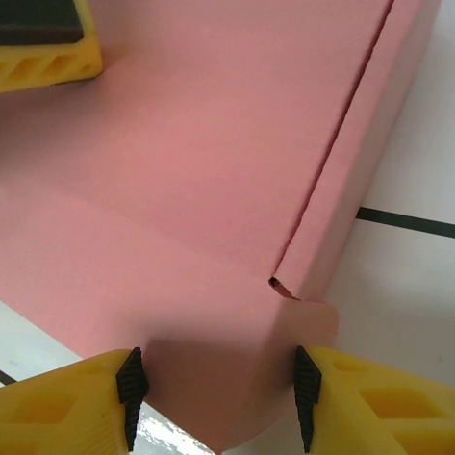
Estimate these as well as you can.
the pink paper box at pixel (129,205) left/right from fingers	2.4 cm to the left.
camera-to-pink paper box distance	10.5 cm.
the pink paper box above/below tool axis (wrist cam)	3.1 cm up.
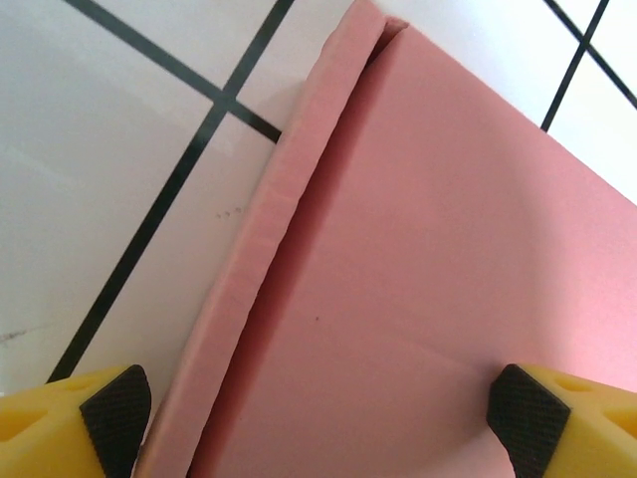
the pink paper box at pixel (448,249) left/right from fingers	3.2 cm to the right.
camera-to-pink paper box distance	9.9 cm.
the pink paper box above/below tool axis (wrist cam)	2.7 cm up.
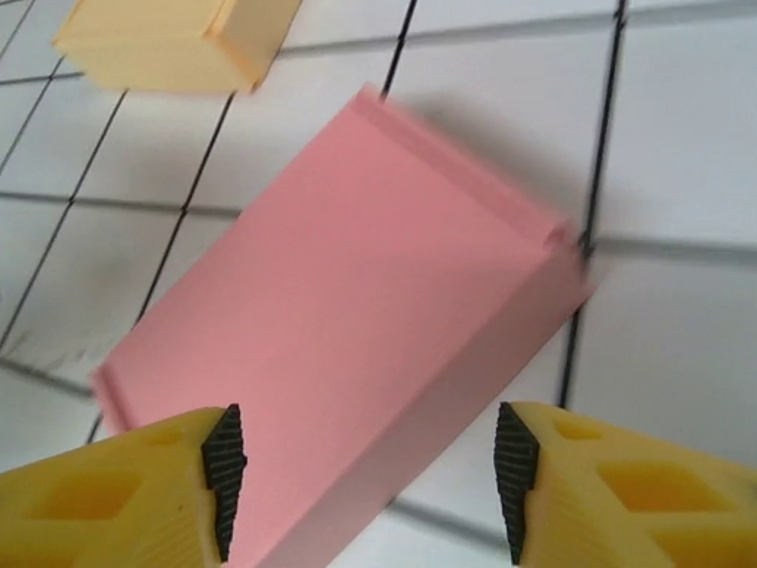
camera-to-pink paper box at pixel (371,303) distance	18.0 cm.
